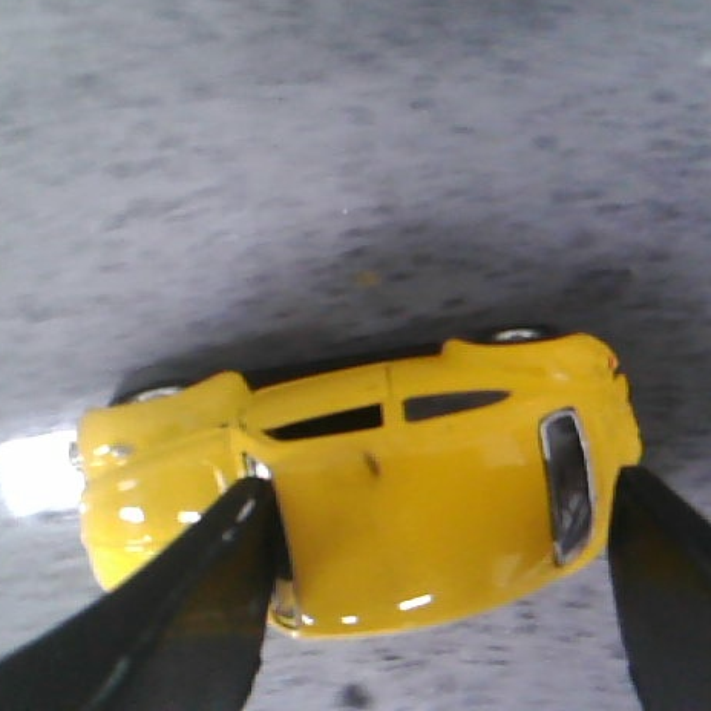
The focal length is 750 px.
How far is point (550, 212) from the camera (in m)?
0.15
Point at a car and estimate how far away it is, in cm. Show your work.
Position in the image: (445, 477)
Edge pixels: (82, 531), (639, 453)
Span in the image = √((639 - 82)² + (531 - 453)²) = 562 px
Physical span ≈ 8.8 cm
Distance = focal length × physical span / span in the image = 750 × 8.8 / 562 = 11.7 cm
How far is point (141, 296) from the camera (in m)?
0.14
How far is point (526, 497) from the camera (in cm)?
11.0
